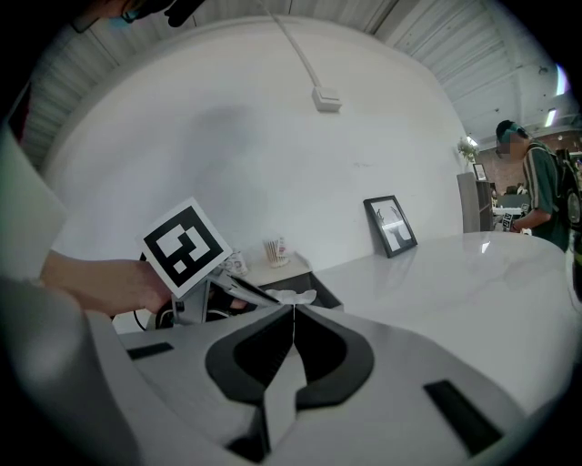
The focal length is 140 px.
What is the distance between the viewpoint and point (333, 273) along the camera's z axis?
1.250ft

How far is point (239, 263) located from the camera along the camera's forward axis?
305mm

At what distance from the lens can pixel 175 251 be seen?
0.10 m

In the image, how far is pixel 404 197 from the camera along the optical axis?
1.521 ft

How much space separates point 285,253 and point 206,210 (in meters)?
0.26

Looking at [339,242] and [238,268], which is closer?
[238,268]

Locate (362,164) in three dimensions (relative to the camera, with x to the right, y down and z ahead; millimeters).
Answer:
(247, -246, 425)

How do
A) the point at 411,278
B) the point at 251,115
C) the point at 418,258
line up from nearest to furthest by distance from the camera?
the point at 411,278 < the point at 418,258 < the point at 251,115

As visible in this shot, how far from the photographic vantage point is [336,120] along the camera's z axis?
0.40 metres

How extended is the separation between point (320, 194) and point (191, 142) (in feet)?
1.46

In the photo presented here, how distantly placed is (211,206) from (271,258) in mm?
231

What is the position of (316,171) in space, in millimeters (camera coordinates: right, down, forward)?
(76, -193, 400)

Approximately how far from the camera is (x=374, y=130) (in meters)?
0.43

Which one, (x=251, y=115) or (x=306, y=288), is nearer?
(x=306, y=288)

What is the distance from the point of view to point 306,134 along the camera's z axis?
1.270 ft

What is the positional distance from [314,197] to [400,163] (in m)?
0.44

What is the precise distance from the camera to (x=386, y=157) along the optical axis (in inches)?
17.39
